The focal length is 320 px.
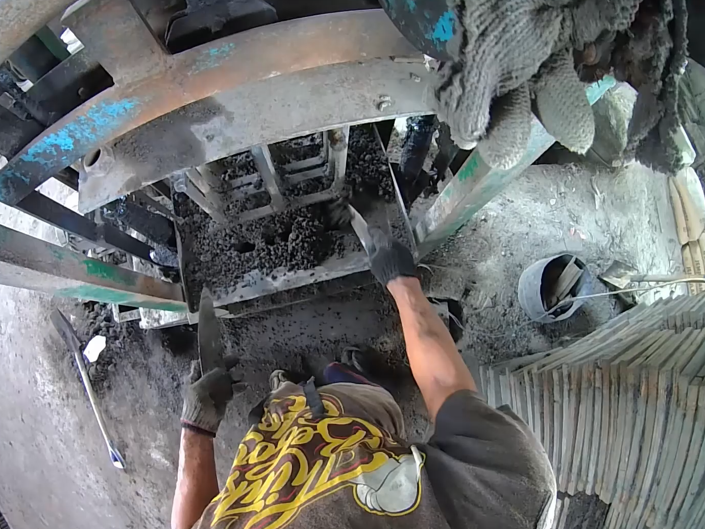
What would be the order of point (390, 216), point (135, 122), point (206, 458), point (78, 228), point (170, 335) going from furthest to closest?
point (170, 335) > point (390, 216) > point (78, 228) > point (206, 458) > point (135, 122)

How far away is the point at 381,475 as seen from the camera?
0.221 metres

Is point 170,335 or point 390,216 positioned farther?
point 170,335

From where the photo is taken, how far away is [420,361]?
47.8cm

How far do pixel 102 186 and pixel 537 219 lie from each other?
1.720 meters

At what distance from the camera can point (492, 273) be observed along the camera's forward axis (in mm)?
1362

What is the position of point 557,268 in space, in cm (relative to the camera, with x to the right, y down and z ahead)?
(91.4, 1.2, 117.9)

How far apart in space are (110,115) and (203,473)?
1.771ft

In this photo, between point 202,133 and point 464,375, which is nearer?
point 202,133

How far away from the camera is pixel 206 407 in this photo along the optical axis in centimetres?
45.3

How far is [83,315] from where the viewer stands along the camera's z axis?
4.053ft

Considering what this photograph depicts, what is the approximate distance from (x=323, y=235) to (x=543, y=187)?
1425mm

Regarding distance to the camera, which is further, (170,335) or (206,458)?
(170,335)

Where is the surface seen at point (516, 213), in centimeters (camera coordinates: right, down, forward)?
(85.2, -26.5, 145.2)

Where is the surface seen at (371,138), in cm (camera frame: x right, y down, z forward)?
(5.4, -32.4, 76.4)

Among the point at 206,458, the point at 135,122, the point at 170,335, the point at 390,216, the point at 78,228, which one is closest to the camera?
the point at 135,122

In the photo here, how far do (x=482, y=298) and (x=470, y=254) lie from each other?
221 mm

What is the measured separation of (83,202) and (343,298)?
1167mm

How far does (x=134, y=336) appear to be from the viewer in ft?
4.056

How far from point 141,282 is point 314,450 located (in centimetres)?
44.1

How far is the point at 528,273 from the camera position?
124.3cm

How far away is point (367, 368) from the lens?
125.5 cm

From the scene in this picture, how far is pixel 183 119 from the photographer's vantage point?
305mm
